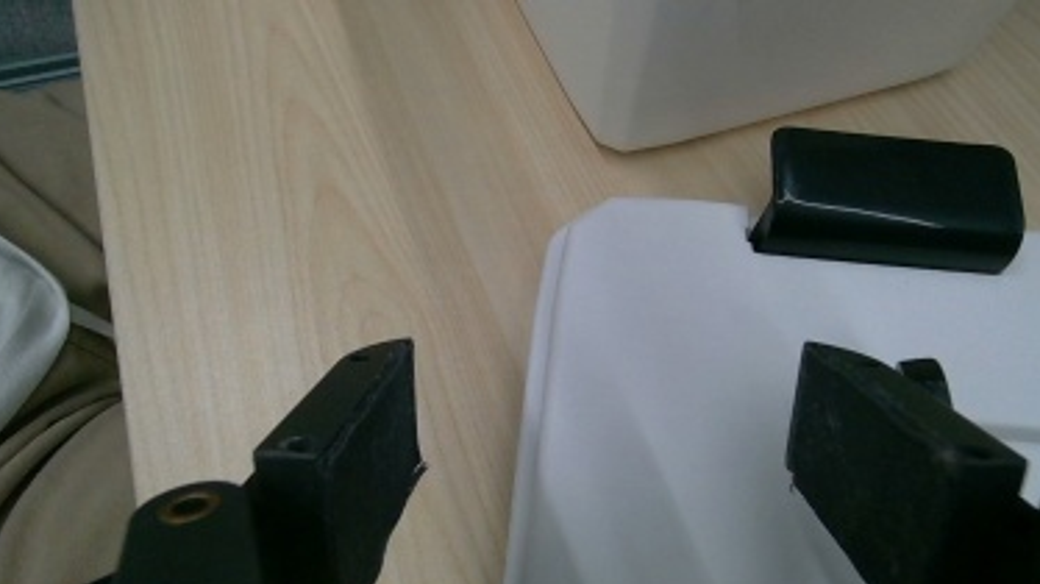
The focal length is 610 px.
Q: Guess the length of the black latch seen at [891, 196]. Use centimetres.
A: about 7 cm
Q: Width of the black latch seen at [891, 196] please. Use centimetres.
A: about 3 cm
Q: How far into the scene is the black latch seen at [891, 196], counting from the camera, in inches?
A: about 6 in
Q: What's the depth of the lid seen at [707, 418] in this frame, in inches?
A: about 6 in
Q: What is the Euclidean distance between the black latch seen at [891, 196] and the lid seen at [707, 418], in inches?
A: about 3 in
